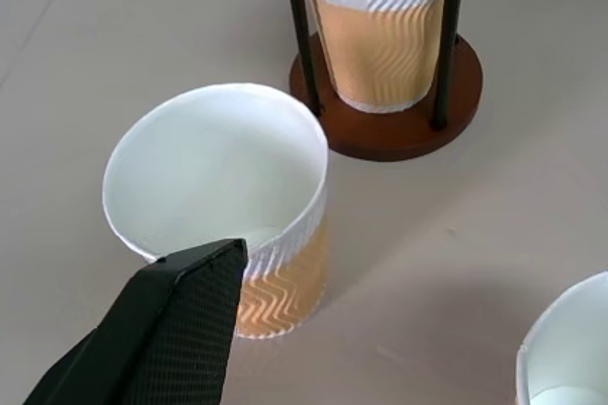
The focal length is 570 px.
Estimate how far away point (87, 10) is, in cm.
35.5
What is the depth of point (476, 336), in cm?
24.4
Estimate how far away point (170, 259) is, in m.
0.09
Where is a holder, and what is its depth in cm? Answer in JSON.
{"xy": [408, 133], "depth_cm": 28.9}
